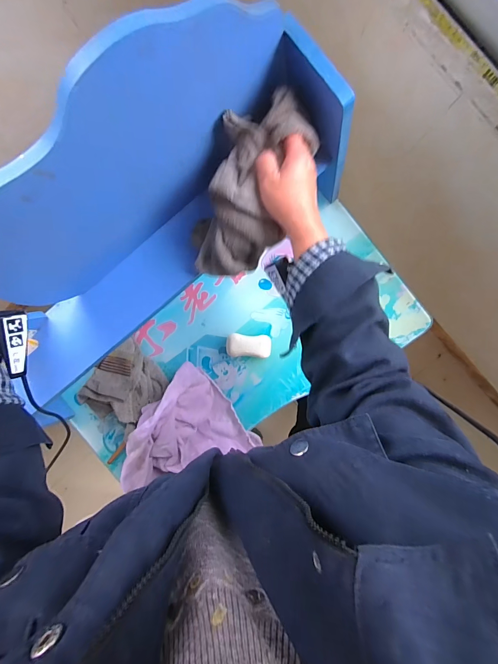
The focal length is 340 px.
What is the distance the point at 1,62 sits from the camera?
60.4 cm

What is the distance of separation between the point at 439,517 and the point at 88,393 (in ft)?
1.98

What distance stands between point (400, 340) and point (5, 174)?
623 millimetres

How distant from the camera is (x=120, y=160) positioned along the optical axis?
37.1cm

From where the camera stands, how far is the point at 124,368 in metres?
0.63

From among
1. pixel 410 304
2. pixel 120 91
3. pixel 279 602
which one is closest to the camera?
pixel 279 602

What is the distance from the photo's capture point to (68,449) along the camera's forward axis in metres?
1.29

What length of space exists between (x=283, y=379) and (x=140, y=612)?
518 mm

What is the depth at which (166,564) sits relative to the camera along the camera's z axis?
0.18 m

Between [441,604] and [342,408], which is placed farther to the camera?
[342,408]

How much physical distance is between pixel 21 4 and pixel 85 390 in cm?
66.0

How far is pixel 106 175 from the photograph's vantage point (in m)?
0.37

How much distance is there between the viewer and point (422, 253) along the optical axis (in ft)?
2.67

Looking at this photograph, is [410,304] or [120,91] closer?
[120,91]

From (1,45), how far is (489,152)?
813 millimetres

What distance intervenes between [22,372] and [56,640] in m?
0.28

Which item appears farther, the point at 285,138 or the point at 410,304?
the point at 410,304

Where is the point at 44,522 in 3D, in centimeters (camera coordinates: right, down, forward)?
(-18.4, 17.2, 30.5)

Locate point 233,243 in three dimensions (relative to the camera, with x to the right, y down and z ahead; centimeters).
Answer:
(-2.0, -11.5, 44.0)

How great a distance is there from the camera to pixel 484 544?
6.13 inches

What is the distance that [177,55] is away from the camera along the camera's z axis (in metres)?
0.32

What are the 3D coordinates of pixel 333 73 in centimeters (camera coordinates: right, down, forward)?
(8.7, -26.8, 35.0)

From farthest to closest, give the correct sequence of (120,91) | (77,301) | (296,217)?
(77,301) > (296,217) > (120,91)
